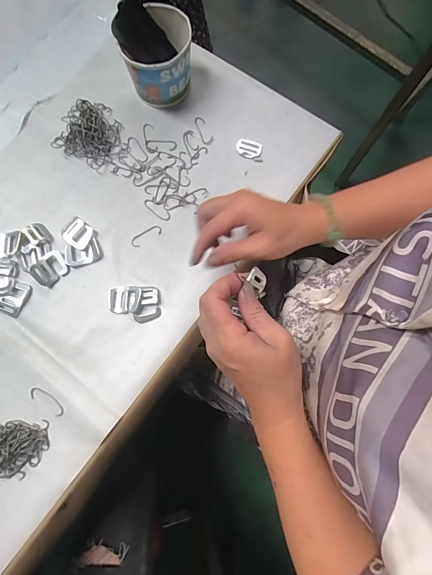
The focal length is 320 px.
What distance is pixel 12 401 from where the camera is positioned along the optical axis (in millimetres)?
375

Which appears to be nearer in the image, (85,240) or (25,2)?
(85,240)

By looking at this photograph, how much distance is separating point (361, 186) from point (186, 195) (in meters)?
0.211

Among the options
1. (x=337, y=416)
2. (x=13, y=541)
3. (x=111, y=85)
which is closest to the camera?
(x=337, y=416)

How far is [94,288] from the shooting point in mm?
405

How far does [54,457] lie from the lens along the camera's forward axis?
36.4 centimetres

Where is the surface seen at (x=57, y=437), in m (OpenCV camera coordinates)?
(-0.188, 0.178, 0.368)

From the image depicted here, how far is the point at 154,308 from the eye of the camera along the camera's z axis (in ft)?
1.310

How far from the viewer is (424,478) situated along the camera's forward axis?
159 millimetres

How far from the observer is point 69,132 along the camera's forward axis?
0.436 m

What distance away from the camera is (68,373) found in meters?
0.382

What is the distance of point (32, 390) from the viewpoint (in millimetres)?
377

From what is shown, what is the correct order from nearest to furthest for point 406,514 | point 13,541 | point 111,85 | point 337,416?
point 406,514
point 337,416
point 13,541
point 111,85

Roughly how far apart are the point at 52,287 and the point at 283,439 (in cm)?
32.7

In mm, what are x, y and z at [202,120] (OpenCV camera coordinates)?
(-20, -233, 452)

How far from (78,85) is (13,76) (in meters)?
0.100

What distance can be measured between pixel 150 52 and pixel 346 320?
1.393ft

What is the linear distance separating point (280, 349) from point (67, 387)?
27.2 centimetres

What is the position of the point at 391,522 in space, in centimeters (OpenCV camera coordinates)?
(8.8, 11.8, 16.3)

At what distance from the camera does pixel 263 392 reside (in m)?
0.252

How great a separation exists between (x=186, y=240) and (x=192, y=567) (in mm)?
1027

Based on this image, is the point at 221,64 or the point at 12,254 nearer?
the point at 12,254

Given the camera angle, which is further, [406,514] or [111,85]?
[111,85]
